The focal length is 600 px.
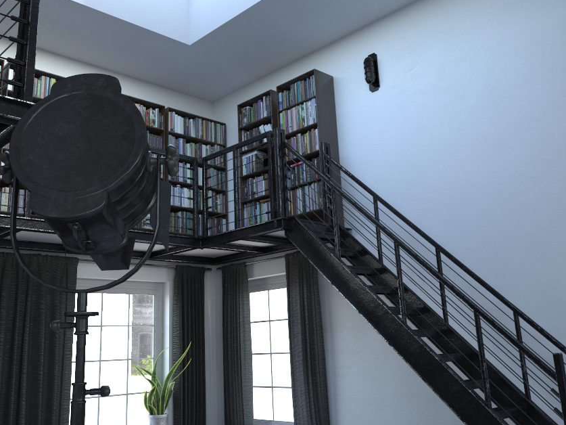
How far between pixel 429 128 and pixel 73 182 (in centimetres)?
444

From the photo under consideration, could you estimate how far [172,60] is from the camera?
646cm

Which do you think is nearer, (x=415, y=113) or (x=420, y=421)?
(x=420, y=421)

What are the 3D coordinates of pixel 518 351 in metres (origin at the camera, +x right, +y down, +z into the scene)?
(1.63, 0.96, 4.26)

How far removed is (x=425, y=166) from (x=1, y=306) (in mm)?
3924

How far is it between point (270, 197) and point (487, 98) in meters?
1.99

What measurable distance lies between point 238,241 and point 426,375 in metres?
2.59

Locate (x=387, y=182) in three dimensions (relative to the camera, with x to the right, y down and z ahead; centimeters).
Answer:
(96, -28, 556)

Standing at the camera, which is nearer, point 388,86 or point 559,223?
point 559,223

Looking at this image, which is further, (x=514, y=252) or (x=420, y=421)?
(x=420, y=421)

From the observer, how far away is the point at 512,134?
476 centimetres

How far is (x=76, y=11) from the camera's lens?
541 cm

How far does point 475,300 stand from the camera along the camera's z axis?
4.83m

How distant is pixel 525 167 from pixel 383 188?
133 centimetres

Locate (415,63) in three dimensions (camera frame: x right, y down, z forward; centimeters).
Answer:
(122, -137, 549)

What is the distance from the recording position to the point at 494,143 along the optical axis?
486 centimetres

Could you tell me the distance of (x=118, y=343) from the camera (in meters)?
6.28

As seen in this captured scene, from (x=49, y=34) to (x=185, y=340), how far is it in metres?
3.47

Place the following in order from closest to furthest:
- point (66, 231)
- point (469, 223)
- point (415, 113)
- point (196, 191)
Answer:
point (66, 231) < point (469, 223) < point (415, 113) < point (196, 191)

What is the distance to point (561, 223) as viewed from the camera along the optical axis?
443 cm

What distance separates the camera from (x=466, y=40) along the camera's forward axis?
16.9 ft

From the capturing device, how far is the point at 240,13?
5600 mm

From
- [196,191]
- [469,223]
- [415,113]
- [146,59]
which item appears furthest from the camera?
[146,59]
